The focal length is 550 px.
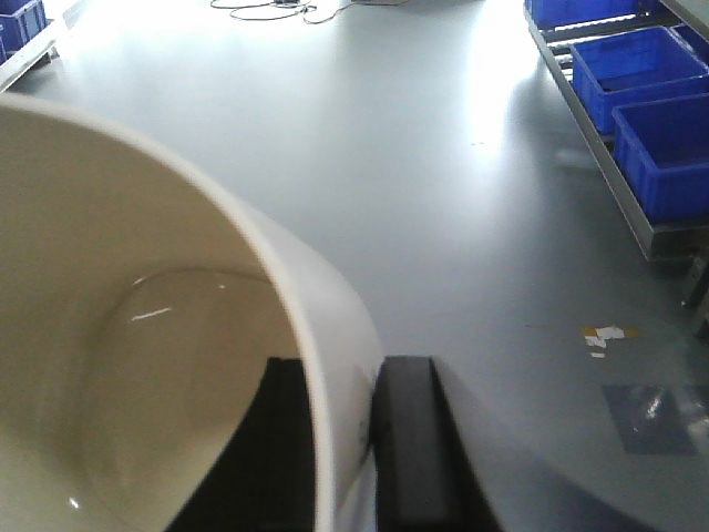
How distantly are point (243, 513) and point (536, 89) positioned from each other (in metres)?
2.589

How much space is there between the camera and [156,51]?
2.936 meters

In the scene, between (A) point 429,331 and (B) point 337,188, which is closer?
(A) point 429,331

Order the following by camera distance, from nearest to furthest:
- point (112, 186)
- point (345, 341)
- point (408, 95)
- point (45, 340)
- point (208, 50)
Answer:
1. point (345, 341)
2. point (112, 186)
3. point (45, 340)
4. point (408, 95)
5. point (208, 50)

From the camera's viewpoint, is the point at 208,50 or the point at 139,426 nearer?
the point at 139,426

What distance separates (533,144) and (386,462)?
2.133 m

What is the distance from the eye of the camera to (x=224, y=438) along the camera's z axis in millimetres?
174

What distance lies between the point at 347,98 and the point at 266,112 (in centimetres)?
36.6

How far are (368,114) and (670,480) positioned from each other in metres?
1.686

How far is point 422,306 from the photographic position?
4.837 feet

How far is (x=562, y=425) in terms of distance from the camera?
1197 millimetres

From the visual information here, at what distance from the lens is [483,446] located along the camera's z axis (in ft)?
0.279

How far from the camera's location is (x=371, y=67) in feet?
8.768

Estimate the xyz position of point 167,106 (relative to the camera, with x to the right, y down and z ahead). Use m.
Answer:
(-0.830, -0.623, 2.436)

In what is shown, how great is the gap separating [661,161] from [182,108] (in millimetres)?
1881

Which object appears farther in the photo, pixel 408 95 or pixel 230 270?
pixel 408 95

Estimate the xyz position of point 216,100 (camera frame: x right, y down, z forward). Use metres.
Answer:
(-0.623, -0.663, 2.472)

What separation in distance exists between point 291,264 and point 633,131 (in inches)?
60.92

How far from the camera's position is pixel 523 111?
7.467 ft

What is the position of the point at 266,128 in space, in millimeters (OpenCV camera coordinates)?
(-365, -492, 2258)

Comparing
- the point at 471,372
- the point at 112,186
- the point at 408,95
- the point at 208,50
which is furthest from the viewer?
the point at 208,50

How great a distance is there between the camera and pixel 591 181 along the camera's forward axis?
73.98 inches

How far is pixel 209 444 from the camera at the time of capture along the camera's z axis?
0.570 ft
